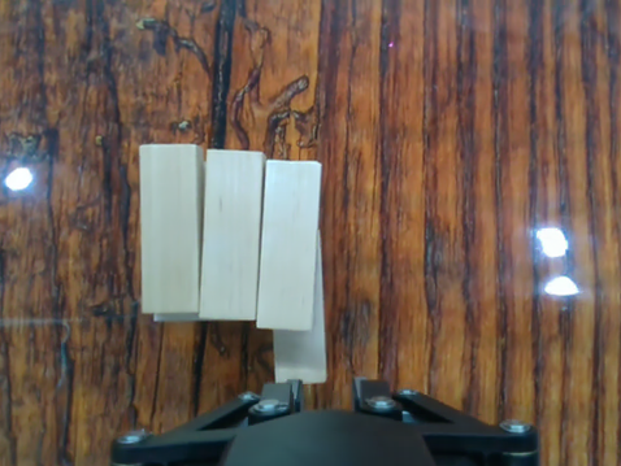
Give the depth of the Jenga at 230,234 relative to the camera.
0.258 meters
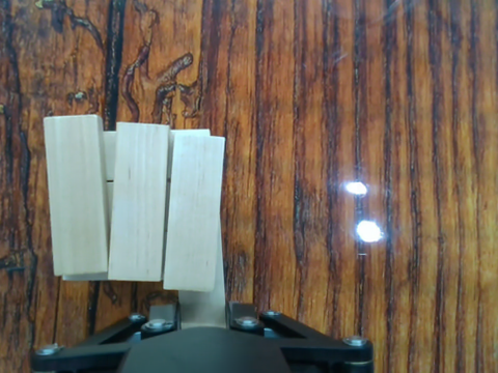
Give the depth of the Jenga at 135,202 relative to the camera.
0.224 meters
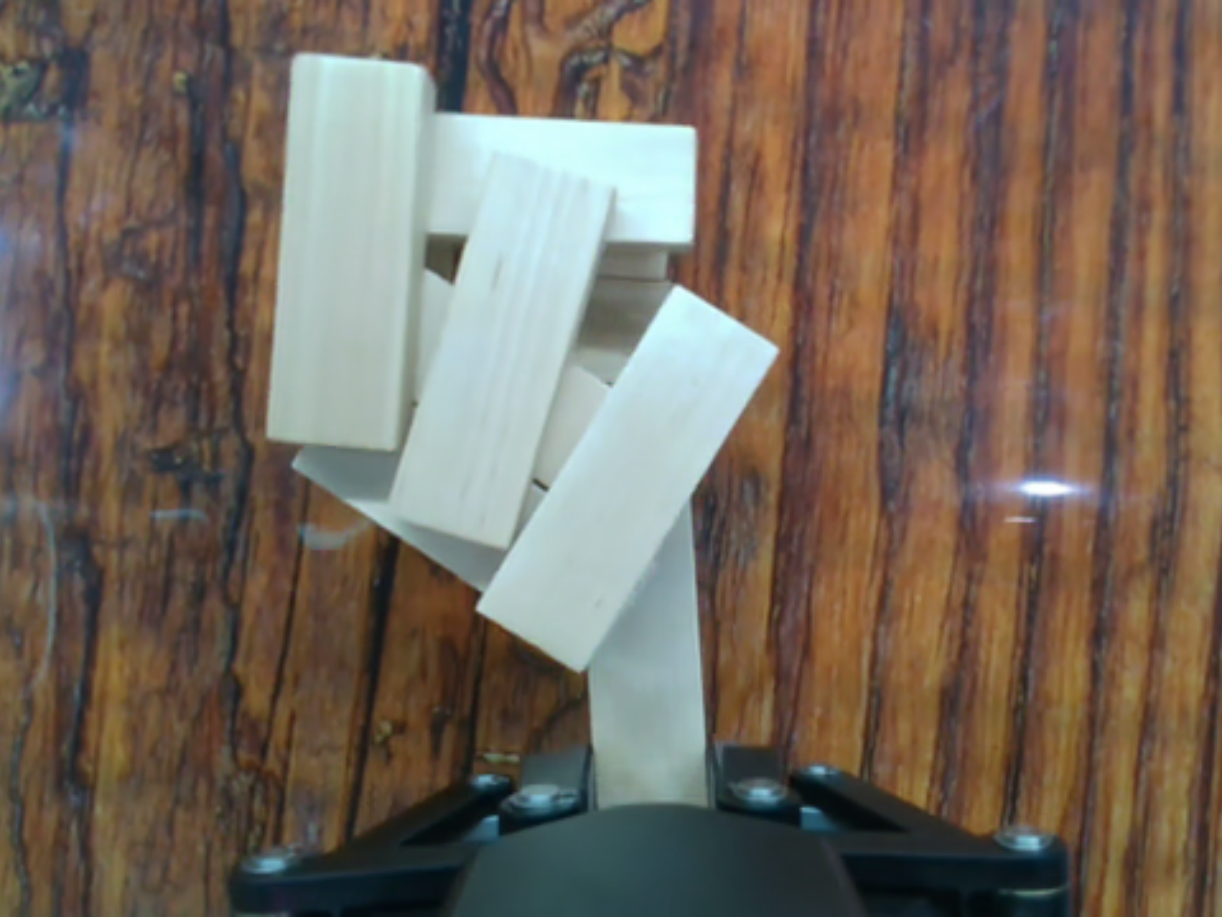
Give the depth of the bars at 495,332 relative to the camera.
0.227 meters
